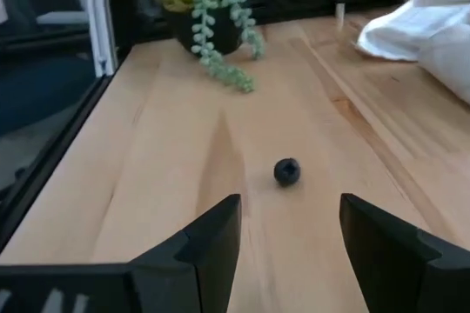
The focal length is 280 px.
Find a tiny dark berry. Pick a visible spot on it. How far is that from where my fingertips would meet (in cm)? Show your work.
Where the fingertips would meet: pixel (295, 204), depth ≈ 10.9 cm
Tiny dark berry: pixel (285, 169), depth ≈ 16.0 cm
Forward = object depth − fingertip depth = 16.0 − 10.9 = 5.1 cm
Right of the fingertips ≈ 0.0 cm
Down from the fingertips ≈ -1.1 cm
Straight-line distance = √(forward² + right² + down²) = √(5.1² + 0.0² + (-1.1)²) = 5.2 cm
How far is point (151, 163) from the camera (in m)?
0.19
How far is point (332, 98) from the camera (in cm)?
23.5
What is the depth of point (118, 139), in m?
0.22
